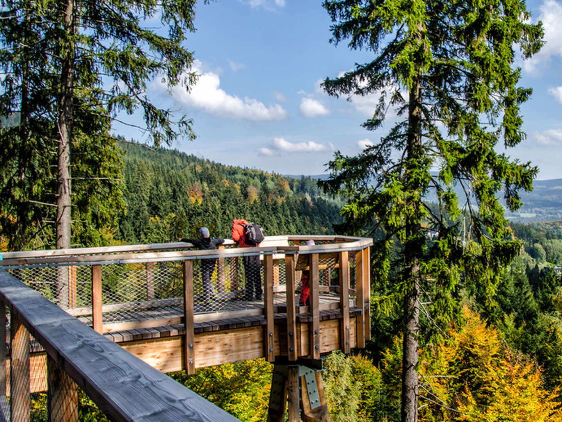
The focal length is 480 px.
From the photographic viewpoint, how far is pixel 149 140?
10.7m

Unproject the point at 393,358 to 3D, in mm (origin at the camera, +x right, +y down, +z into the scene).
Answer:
(7646, 10066, 32781)

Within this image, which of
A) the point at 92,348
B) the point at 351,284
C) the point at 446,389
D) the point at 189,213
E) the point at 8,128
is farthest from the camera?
the point at 189,213

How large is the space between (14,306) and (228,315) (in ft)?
13.9

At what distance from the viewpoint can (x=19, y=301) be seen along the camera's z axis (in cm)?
208

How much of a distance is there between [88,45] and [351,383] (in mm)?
28575

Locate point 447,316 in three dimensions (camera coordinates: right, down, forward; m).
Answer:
(3.82, 2.43, 11.05)

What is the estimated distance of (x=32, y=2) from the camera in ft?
30.2

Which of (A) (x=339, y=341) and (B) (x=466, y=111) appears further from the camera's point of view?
(B) (x=466, y=111)

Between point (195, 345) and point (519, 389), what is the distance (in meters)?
23.8

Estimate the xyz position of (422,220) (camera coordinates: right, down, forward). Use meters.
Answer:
(3.51, 0.23, 11.90)

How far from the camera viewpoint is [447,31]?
12297 millimetres

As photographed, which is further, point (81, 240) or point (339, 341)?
point (81, 240)

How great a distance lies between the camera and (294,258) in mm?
6328

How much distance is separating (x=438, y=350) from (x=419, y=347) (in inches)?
57.3

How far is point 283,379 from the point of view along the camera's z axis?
725cm

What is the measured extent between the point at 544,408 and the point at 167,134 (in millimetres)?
24481

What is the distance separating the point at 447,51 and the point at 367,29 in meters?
2.34

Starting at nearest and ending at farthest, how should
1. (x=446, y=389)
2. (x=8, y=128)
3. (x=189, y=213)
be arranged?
(x=8, y=128)
(x=446, y=389)
(x=189, y=213)

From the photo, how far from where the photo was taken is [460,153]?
441 inches

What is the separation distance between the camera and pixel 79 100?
10789mm

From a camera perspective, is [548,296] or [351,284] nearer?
[351,284]

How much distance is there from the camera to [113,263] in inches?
211
